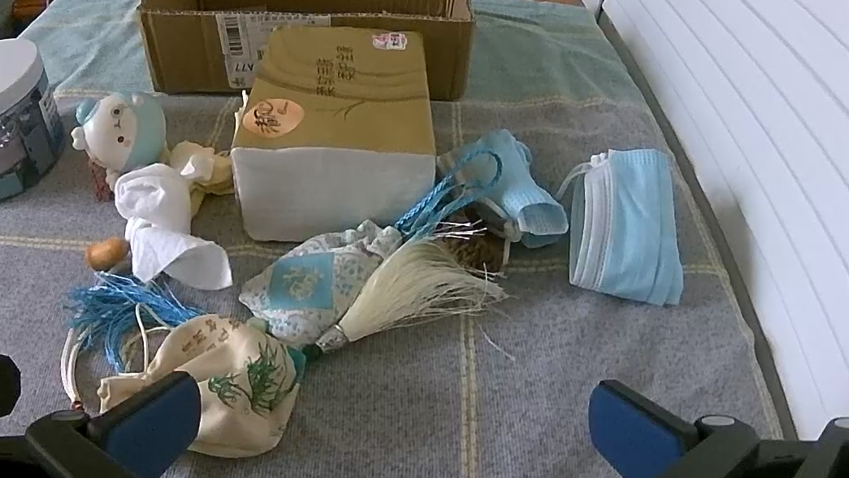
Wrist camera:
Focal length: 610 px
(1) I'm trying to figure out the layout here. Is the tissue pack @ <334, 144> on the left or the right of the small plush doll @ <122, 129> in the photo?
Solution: right
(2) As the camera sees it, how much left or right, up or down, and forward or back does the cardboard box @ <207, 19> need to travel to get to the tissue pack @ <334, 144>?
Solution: 9.5 centimeters to the right, 10.0 centimeters down and 9.1 centimeters back
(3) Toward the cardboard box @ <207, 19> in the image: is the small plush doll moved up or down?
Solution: up
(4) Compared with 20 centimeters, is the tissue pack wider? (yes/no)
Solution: no
